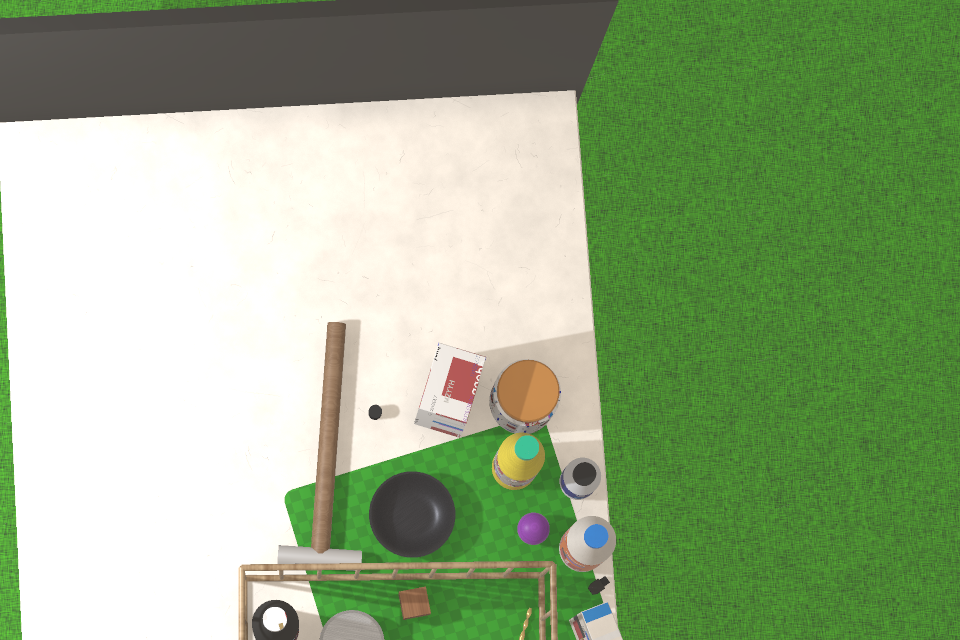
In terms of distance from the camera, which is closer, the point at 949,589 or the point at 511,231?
the point at 511,231

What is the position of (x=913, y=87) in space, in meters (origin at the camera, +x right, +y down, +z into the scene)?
(0.690, -0.370, 4.738)

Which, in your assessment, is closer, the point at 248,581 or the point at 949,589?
the point at 248,581

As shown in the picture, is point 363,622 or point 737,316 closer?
point 363,622

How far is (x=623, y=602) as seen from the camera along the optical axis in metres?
4.580

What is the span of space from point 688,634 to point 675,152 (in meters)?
0.758

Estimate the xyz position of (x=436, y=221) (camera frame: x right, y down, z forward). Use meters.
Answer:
(-0.059, -0.133, 4.011)

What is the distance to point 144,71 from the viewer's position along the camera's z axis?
377.8cm

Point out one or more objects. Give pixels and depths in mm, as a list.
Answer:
- ball [533, 528]: 3909 mm
- bowl [412, 514]: 3941 mm

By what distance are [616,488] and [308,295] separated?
81.8cm

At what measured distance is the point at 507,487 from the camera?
12.941ft

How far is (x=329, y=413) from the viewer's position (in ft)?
12.909

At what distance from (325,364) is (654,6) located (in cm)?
107.6

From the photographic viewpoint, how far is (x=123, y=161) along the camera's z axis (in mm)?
3998

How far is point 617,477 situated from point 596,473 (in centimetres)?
72.8

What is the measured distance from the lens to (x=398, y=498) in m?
3.944

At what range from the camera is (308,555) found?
3.902 meters

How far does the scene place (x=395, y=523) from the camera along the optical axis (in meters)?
3.938
